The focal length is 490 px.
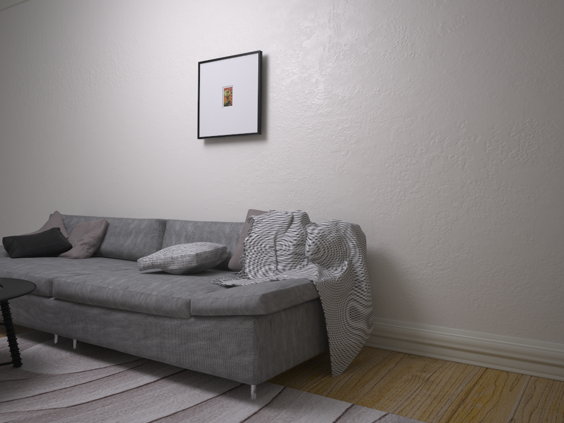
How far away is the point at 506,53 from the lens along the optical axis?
2572 millimetres

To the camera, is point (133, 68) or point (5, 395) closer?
point (5, 395)

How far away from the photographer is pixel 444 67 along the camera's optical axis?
275 cm

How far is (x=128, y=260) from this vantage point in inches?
150

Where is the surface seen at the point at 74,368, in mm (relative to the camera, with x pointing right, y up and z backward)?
(-1167, -802, -2505)

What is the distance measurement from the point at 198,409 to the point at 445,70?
2.16 m

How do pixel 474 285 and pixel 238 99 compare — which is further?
pixel 238 99

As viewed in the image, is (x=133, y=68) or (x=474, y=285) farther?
(x=133, y=68)

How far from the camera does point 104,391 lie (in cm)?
220

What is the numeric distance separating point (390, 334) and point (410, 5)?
6.36ft

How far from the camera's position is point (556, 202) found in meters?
2.46

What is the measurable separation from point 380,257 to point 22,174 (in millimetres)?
4034

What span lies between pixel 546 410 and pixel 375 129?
5.65 ft

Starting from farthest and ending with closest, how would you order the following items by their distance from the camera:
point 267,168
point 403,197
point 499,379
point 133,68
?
point 133,68 > point 267,168 > point 403,197 > point 499,379

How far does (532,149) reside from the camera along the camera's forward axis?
251 centimetres

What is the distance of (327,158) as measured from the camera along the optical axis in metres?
3.15

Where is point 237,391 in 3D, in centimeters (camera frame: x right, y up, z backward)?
(-29, -82, -222)

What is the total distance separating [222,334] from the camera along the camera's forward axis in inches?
83.1

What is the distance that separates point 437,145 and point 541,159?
545 millimetres

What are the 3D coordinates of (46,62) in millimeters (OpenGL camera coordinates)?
(-2516, 1475, -4814)

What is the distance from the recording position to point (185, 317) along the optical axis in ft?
7.33

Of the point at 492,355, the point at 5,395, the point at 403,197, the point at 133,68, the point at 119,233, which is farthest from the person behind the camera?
the point at 133,68

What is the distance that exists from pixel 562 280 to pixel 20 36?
5.42 m
